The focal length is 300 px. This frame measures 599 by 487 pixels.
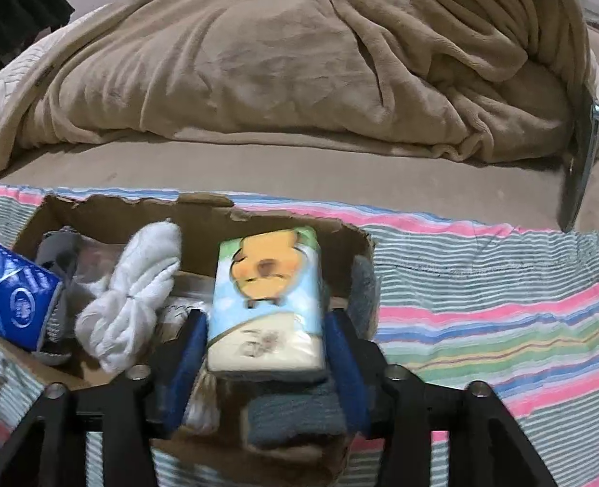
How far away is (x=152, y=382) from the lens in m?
0.070

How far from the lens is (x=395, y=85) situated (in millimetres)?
289

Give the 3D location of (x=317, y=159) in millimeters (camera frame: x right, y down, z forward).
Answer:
(22, -98, 341)

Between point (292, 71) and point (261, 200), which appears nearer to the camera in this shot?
point (261, 200)

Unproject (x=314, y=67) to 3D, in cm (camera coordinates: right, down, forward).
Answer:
(2.2, -20.1, 29.7)

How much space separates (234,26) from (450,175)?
1.069 ft

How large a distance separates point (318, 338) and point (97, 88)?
0.468 metres

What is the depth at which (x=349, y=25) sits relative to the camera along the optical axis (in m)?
0.288

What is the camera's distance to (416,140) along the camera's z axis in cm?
33.8

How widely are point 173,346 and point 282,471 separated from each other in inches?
3.90

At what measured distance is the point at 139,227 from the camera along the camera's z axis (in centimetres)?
18.0

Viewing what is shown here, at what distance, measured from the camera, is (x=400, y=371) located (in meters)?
0.078

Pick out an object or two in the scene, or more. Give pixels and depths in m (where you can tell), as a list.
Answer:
- grey sock (295, 409): 0.103 m
- cardboard box (295, 456): 0.128 m
- capybara tissue pack (268, 298): 0.112 m
- dark phone-like slab (581, 163)

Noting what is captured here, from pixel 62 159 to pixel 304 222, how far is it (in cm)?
50.6

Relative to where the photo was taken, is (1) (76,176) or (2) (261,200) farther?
(1) (76,176)

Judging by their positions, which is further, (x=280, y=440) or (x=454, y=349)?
(x=454, y=349)

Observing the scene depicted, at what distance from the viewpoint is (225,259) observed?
0.132 meters

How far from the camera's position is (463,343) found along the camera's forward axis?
0.165 m
